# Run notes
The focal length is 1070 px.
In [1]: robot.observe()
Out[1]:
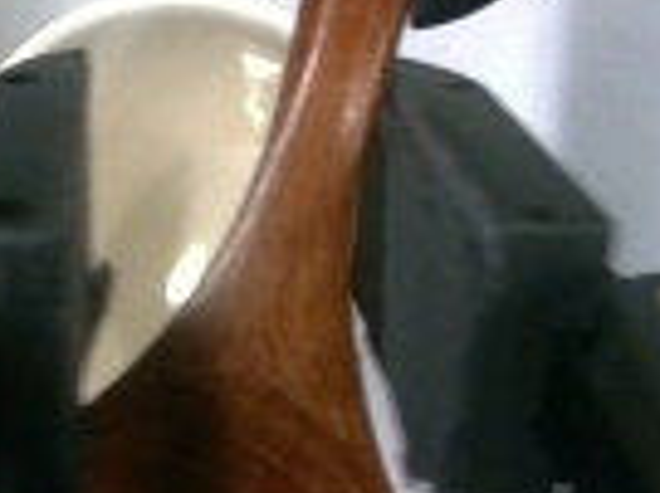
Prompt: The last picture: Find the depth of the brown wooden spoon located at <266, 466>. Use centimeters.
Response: ~10.1 cm

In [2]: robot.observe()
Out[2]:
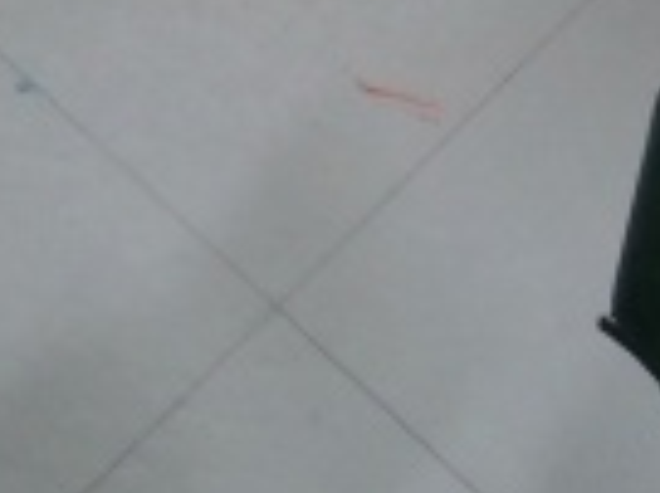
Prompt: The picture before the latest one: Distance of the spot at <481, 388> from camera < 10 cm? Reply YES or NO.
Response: YES

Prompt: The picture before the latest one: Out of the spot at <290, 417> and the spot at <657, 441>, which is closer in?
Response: The spot at <657, 441>

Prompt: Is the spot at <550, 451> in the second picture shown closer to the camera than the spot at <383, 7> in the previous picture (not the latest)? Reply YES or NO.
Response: NO

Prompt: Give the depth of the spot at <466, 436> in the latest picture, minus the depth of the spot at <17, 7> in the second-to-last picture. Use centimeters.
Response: -7.1 cm

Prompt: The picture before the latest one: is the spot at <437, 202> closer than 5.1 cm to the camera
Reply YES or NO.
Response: NO

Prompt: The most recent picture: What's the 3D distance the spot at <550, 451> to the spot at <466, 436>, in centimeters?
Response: ~1.2 cm

